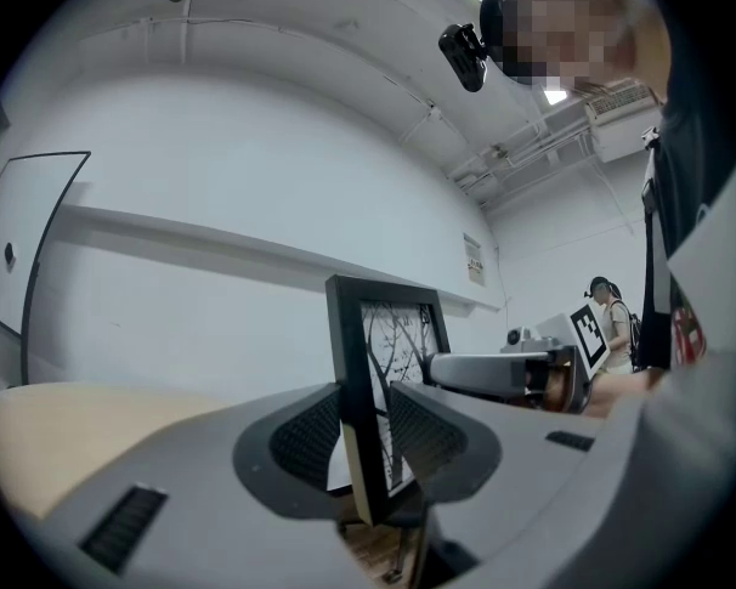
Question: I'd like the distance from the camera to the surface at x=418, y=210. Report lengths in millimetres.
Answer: approx. 1474 mm

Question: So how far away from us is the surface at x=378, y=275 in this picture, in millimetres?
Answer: approx. 1141 mm

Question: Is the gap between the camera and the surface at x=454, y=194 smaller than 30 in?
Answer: no

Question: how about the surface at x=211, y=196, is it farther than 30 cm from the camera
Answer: yes

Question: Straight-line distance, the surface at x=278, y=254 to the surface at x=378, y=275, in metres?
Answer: approx. 0.597 m

